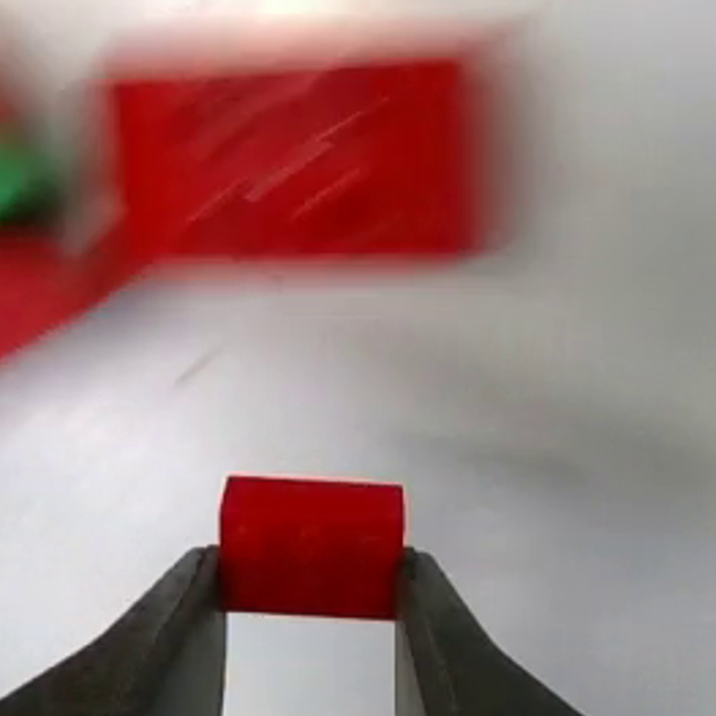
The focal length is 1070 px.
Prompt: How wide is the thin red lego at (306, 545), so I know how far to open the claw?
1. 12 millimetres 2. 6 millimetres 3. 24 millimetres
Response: 3.

